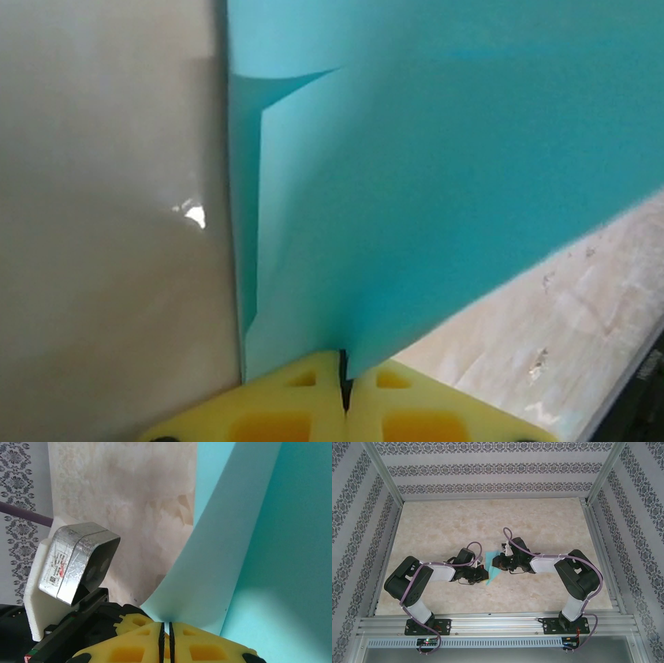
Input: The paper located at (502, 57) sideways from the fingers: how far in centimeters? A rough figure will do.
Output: 2 centimetres right
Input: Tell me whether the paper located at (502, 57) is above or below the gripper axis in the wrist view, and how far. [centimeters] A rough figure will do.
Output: 6 centimetres up
